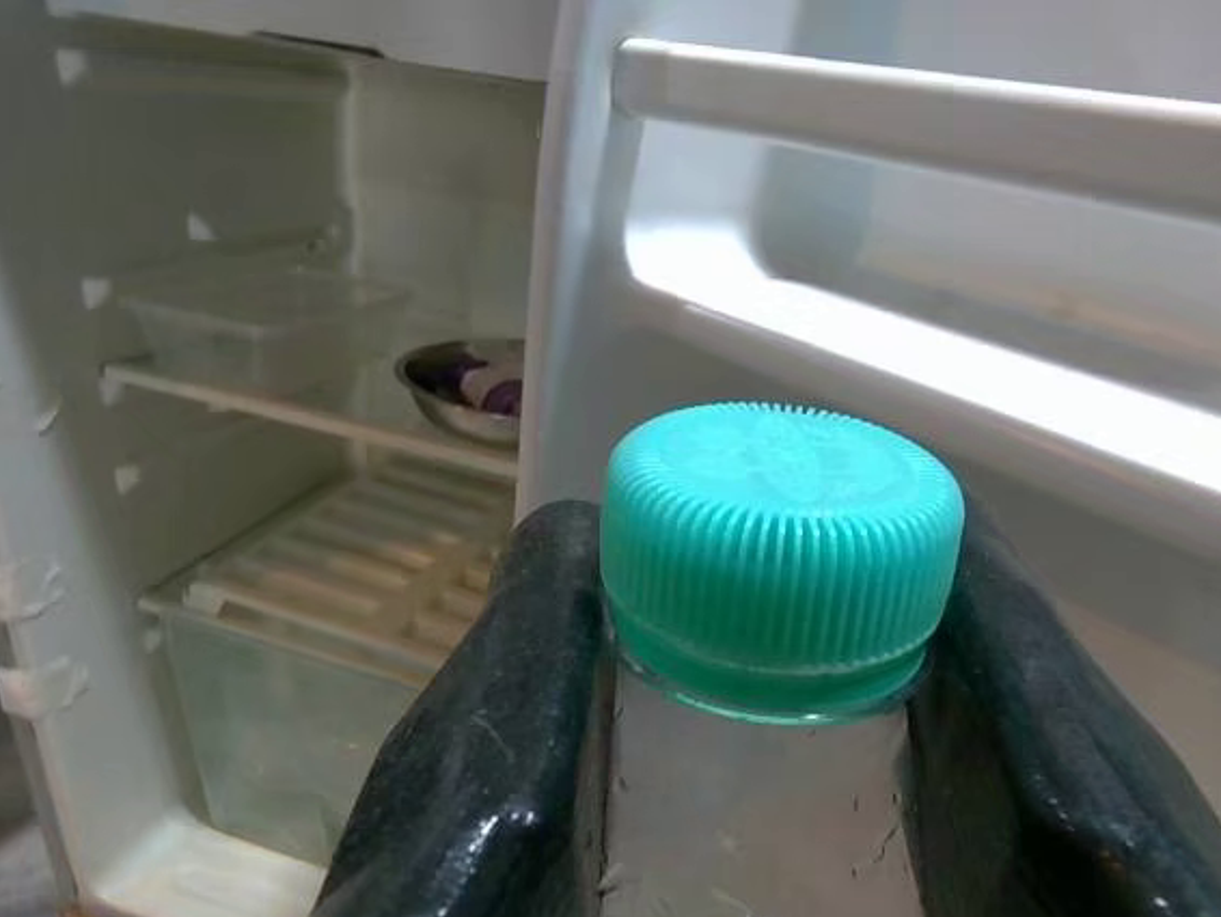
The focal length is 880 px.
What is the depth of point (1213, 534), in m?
0.14
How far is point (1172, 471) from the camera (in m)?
0.14
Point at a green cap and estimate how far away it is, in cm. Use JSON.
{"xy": [779, 540], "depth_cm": 6.3}
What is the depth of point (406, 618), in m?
0.62
